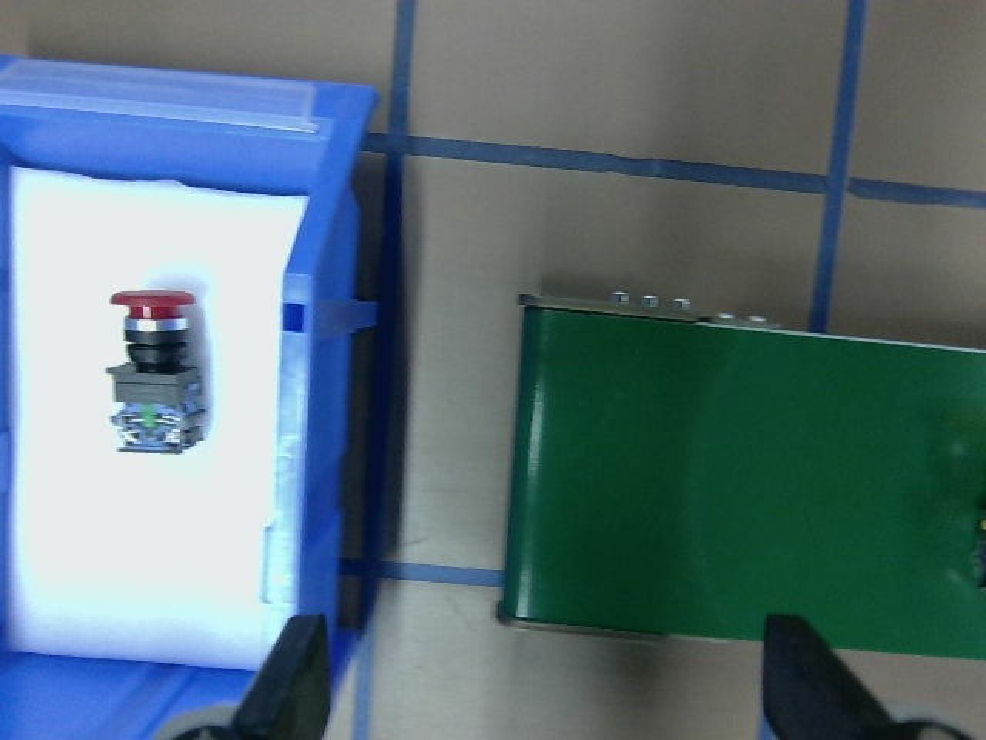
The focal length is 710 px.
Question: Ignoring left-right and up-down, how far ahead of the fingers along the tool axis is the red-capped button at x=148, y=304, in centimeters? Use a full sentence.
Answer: In the pointing direction, the distance still to close between the jaws and the red-capped button at x=148, y=304 is 18 cm.

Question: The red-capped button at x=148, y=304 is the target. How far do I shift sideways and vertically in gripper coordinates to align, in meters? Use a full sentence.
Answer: In the gripper's frame, pointing the fingers straight at the red-capped button at x=148, y=304 calls for a shift of 0.18 m to the left and 0.07 m up.

